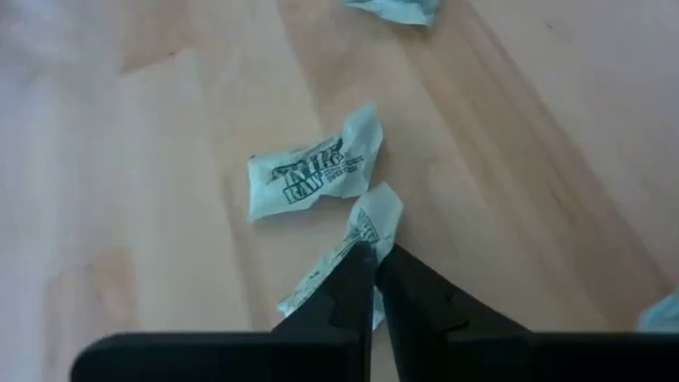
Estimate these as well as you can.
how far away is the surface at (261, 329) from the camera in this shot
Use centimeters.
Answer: 12.0
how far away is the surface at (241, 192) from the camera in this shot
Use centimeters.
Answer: 14.1
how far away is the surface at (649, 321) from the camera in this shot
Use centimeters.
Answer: 9.5
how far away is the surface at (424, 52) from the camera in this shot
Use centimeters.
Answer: 14.4
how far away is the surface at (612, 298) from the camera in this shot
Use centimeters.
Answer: 10.0
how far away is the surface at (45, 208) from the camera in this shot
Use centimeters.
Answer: 16.2
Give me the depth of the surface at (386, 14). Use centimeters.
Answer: 14.6
